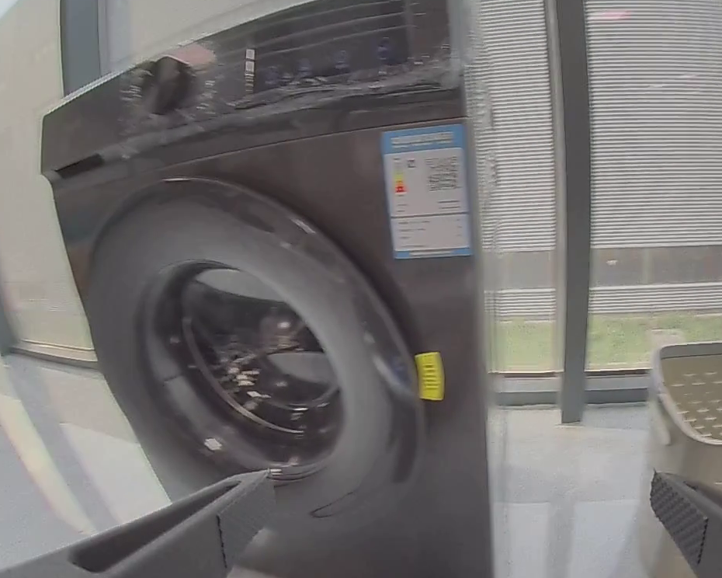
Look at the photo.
Taking the spot at (x=179, y=96) as the closer one, how much farther is the spot at (x=704, y=189) (centimeters)? Estimated 30.0 cm.
For this image, determine the depth of the spot at (x=241, y=105). In centimeters, please. Somewhere near 34.7 cm.
Please report the distance between the lens and the spot at (x=441, y=276). In centimeters, please. Maybe 34.6 cm.
